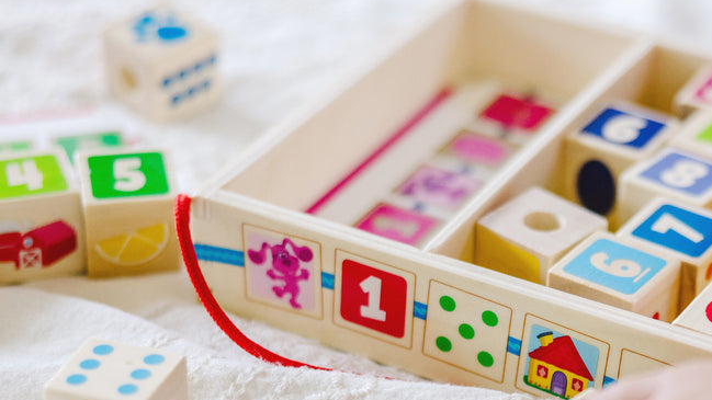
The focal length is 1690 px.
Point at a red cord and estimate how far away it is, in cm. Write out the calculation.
Location: (210, 296)
Edges: (174, 202), (282, 366)
Apparent span = √((282 − 174)² + (366 − 202)²) = 196 px
Real span ≈ 5.9 cm
Depth = focal length × real span / apparent span = 1690 × 5.9 / 196 = 50.9 cm
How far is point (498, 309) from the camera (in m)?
0.478
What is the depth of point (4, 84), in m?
0.658
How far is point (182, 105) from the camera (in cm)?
64.5
